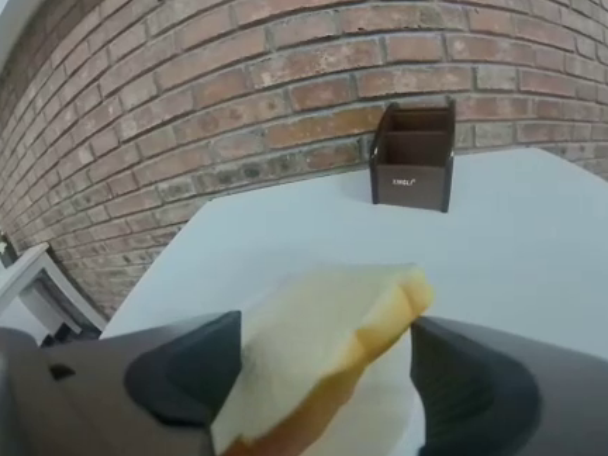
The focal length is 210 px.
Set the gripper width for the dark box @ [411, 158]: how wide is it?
101 millimetres.
